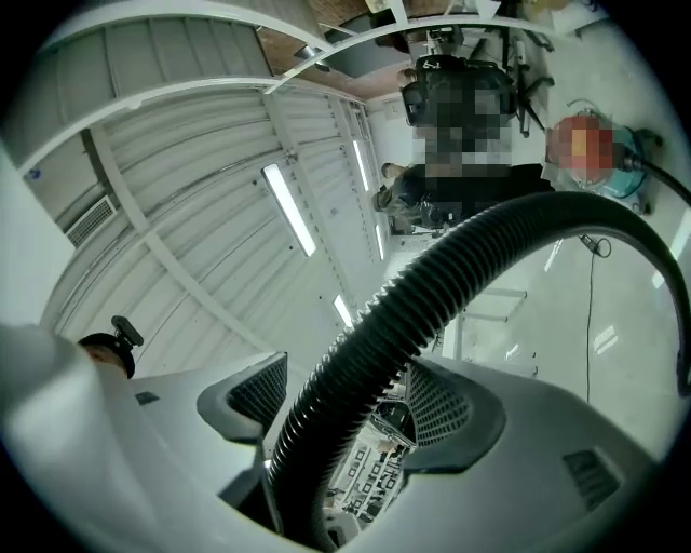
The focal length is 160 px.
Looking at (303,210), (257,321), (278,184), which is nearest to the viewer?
(278,184)

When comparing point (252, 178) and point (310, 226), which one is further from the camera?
point (310, 226)

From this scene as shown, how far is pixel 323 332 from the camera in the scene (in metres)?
3.381

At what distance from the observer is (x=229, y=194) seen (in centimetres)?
157.5

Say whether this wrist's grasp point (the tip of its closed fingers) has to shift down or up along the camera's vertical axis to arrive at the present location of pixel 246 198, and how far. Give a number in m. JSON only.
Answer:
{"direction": "up", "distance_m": 0.996}

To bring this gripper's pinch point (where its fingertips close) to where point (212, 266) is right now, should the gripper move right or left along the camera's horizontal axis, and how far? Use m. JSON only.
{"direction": "left", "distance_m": 1.427}

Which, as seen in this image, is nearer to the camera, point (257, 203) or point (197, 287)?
point (197, 287)

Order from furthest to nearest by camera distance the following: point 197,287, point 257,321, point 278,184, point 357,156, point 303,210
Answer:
point 357,156, point 303,210, point 257,321, point 278,184, point 197,287

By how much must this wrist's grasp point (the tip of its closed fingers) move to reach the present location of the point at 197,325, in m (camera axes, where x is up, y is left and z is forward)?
(-0.516, 1.576, 1.279)

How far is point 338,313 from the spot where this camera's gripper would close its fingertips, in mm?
3110

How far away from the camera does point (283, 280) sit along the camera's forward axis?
2.424 m

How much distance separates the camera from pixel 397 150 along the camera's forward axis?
427.3 cm

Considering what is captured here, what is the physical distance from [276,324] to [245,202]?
1.772 meters

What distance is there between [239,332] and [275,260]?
109.0cm

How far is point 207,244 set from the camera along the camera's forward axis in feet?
4.789

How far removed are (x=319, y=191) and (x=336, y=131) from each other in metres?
1.889

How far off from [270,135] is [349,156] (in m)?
2.382

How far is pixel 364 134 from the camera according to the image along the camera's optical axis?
408.7 cm

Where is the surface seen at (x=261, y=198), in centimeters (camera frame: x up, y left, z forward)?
(100.9, 108.0, 194.9)

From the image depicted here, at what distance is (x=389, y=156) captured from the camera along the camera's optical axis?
4527 mm

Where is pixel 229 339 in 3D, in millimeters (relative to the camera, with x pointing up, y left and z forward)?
(-825, 1405, 1715)

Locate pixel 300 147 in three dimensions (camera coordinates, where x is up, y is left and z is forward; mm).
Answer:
(2173, 720, 2363)

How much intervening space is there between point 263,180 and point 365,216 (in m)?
3.381

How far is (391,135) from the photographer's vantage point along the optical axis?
4011 millimetres

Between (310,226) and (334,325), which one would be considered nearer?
(310,226)

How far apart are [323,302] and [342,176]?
9.871 ft

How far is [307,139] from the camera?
8.102ft
